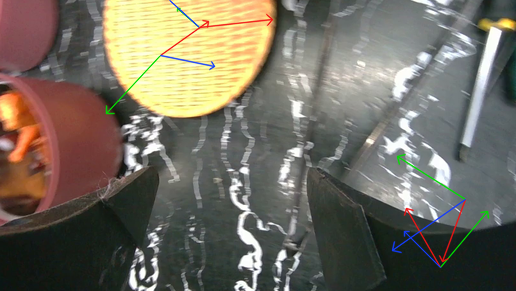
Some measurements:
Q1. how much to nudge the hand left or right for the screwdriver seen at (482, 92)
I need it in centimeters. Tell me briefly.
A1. Something like 19.1 centimetres right.

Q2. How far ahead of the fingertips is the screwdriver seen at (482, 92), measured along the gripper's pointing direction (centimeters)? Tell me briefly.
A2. Still 7.8 centimetres.

